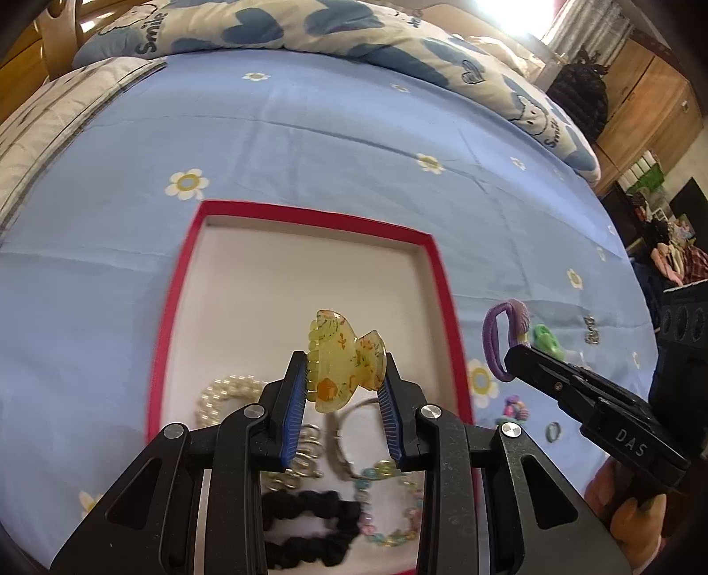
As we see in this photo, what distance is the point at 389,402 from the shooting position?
9.0cm

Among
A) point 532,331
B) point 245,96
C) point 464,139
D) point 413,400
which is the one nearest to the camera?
point 413,400

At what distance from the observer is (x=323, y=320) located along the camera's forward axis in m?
0.116

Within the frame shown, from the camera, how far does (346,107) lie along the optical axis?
375mm

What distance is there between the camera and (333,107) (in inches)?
14.34

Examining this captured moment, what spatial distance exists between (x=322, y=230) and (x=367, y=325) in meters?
0.093

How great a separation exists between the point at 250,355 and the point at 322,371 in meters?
0.091

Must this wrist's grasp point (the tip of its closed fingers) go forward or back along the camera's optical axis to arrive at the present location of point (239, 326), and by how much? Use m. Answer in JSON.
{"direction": "forward", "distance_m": 0.055}

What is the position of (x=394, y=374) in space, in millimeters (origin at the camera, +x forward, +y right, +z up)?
(104, 21, -33)

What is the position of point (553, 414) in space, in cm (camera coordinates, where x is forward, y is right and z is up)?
(21.9, 24.4, -14.2)

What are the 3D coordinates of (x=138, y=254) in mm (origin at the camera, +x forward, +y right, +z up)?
(184, -172, 31)

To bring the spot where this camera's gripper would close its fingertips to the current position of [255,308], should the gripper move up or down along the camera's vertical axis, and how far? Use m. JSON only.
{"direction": "up", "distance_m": 0.022}

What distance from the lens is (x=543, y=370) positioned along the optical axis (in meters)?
0.120

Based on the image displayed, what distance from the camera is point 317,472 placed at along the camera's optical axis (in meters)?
0.148

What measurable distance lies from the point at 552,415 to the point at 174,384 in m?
0.368

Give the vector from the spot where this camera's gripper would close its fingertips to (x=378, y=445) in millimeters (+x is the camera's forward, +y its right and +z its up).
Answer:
(40, 26, -74)

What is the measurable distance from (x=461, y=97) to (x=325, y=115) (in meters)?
0.502

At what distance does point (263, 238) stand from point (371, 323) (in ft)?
0.376

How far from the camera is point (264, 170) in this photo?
264 mm

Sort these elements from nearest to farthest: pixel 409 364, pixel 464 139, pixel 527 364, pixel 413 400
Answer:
pixel 413 400 → pixel 527 364 → pixel 409 364 → pixel 464 139

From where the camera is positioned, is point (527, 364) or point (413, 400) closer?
point (413, 400)

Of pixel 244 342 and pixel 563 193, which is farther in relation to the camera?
pixel 563 193

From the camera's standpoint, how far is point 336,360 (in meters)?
0.109

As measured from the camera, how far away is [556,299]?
1.017ft

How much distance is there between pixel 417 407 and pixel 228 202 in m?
0.206

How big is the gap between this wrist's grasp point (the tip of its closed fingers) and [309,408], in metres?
0.064

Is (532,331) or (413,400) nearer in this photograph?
(413,400)
